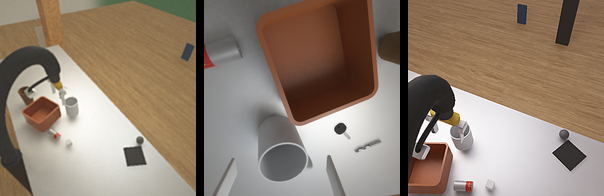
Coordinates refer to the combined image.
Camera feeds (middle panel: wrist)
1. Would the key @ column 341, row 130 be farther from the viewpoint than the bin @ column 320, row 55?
yes
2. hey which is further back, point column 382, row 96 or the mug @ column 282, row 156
point column 382, row 96
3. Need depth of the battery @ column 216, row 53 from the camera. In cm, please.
approximately 20.1 cm
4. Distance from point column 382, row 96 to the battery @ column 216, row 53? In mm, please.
approximately 339 mm
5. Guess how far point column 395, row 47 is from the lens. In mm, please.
approximately 260 mm
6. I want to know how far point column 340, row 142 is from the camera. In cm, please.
approximately 36.4 cm
